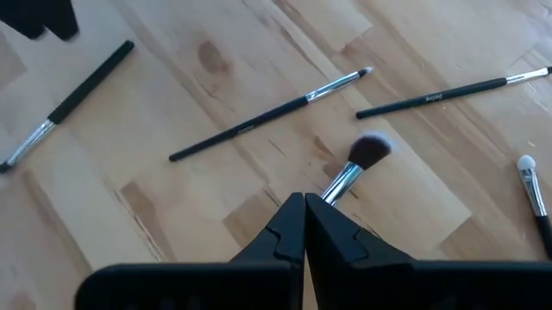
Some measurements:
I'd like to know the distance between the fluffy brush near [355, 168] and pixel [301, 17].
Answer: Roughly 12.2 centimeters in a straight line.
I want to know how far pixel [459, 104] is from pixel [508, 19].
Answer: Best guess: 7.9 centimeters.
Where along the depth axis is the fluffy brush near [355, 168], counting from the camera?
Answer: That's 17.9 centimeters.
At what distance from the camera does pixel [418, 257] appear?
Answer: 17.8 centimeters from the camera.
how far pixel [175, 28] from pixel [418, 257]
Answer: That's roughly 23.8 centimeters.
